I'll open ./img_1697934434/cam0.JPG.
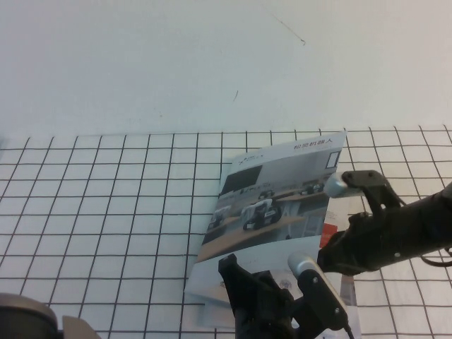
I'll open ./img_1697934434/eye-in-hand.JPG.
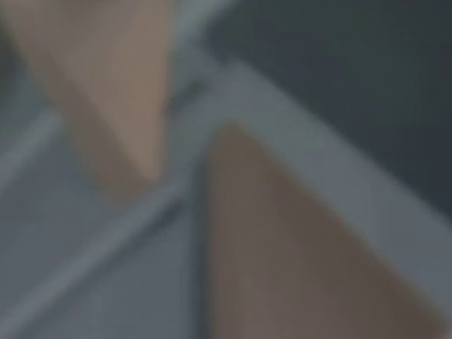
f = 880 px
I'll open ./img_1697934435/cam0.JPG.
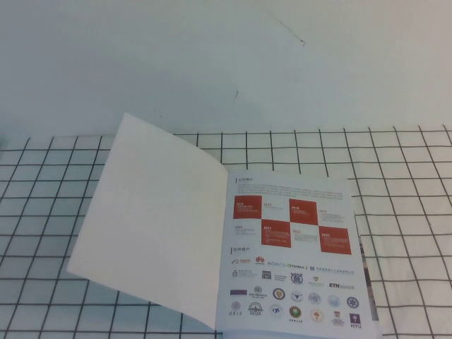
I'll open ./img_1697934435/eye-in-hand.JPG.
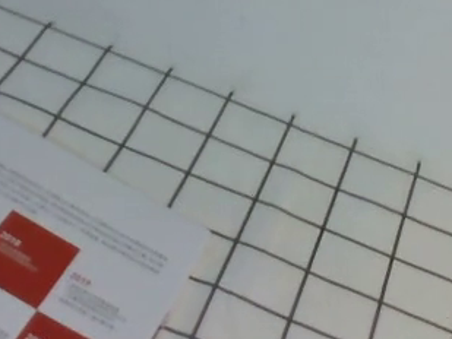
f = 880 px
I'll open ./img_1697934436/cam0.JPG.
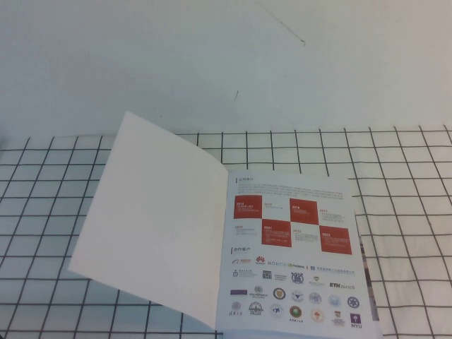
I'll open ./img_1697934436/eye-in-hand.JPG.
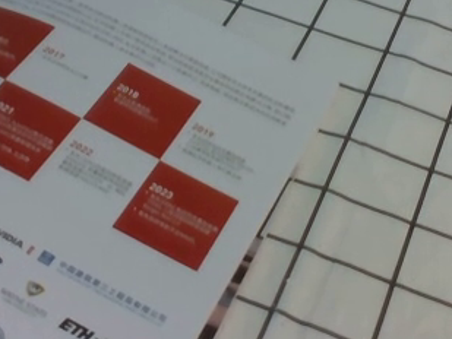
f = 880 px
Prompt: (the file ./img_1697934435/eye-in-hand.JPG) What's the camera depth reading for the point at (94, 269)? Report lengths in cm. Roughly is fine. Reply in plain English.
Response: The point at (94, 269) lies at roughly 52cm from the camera.

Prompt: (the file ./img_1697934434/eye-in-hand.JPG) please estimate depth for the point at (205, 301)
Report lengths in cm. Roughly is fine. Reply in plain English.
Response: The picture puts the point at (205, 301) at a depth of 20cm.

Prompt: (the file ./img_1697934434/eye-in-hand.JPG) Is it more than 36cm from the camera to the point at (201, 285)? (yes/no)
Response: No

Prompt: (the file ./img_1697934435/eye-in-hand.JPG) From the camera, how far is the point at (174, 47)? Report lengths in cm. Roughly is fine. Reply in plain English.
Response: The camera is separated from the point at (174, 47) by 63cm.

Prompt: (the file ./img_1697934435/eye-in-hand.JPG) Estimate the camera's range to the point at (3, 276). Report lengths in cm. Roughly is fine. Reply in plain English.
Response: The camera's distance to the point at (3, 276) comes out to 50cm.

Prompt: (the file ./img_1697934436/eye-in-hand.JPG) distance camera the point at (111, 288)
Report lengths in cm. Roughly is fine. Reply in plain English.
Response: The camera's distance to the point at (111, 288) comes out to 41cm.

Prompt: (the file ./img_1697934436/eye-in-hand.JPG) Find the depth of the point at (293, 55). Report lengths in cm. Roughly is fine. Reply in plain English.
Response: The camera's distance to the point at (293, 55) comes out to 52cm.

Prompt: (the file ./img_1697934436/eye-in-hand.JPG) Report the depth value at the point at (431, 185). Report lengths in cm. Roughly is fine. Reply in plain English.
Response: The range from the camera to the point at (431, 185) is 47cm.

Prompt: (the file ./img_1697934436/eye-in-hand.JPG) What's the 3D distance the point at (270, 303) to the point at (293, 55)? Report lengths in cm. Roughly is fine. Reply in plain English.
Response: Going straight from the point at (270, 303) to the point at (293, 55) covers 17cm.

